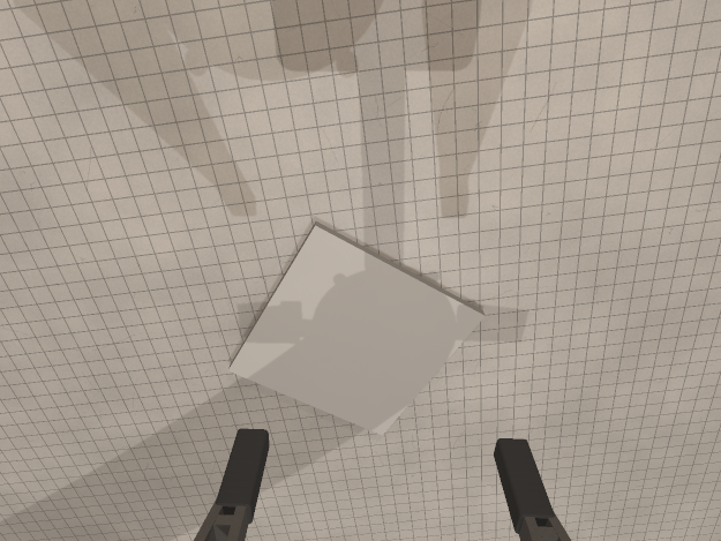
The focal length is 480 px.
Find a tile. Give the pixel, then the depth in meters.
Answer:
(353,332), 0.204 meters

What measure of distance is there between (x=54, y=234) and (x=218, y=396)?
3.89 inches

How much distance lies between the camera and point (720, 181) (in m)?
0.180

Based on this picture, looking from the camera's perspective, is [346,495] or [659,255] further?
[346,495]

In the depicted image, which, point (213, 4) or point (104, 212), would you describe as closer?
point (213, 4)

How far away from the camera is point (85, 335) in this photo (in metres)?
0.207

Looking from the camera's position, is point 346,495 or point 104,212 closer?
point 104,212

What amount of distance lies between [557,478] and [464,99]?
208mm

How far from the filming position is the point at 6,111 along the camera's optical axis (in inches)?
6.37

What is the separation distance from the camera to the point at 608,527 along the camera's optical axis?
28.0 centimetres

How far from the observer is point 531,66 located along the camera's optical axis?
159 millimetres

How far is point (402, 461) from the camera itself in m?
0.250

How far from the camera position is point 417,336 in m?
0.205

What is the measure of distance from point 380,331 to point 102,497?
0.186 m

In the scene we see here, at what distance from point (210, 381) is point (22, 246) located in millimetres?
94

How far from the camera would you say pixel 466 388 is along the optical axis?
0.742 ft

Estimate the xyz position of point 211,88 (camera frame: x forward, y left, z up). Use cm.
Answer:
(16.0, 5.0, 6.1)

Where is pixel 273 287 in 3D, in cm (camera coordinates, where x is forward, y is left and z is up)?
(19.7, 3.6, -0.7)
